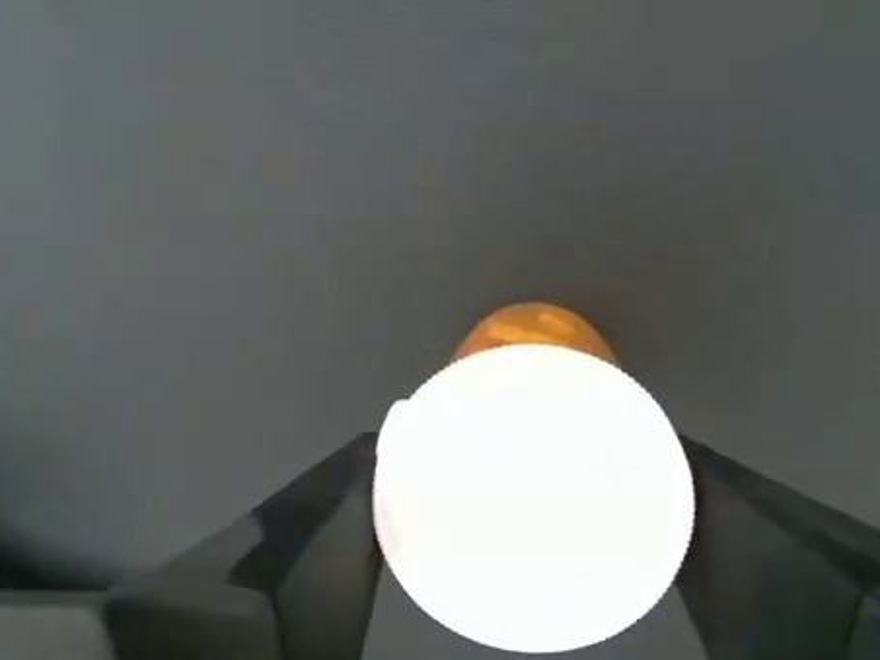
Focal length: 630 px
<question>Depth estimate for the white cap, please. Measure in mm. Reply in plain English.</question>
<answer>85 millimeters.</answer>
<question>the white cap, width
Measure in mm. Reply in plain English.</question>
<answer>roughly 43 millimeters</answer>
